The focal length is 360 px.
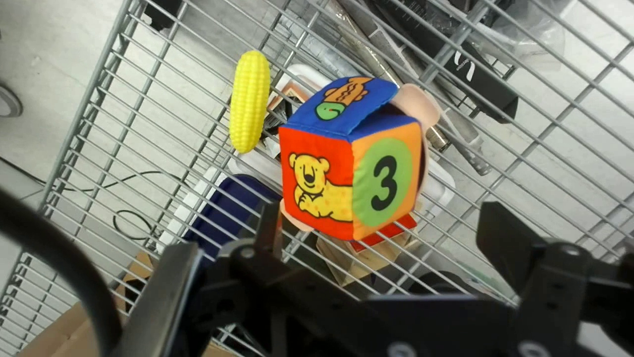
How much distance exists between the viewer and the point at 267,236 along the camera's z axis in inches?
4.93

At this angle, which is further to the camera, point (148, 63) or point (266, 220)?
point (148, 63)

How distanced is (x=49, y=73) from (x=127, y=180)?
382 mm

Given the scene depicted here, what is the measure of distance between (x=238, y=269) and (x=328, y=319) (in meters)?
0.039

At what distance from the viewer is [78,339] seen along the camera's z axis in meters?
0.402

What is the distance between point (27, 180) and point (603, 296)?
1554mm

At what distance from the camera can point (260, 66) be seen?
317 millimetres

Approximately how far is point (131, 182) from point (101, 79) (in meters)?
0.927

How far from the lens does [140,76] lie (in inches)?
41.51

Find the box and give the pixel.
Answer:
(341,168)

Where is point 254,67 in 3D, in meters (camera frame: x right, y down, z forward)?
(-0.054, -0.097, 0.315)

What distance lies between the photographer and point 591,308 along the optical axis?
11.6 centimetres

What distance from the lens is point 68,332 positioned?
40.7 centimetres

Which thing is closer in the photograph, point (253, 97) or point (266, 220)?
point (266, 220)

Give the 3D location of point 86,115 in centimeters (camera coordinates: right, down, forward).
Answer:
(-24.2, -6.7, 38.0)

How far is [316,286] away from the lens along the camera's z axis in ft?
0.291

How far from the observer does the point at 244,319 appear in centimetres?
11.3
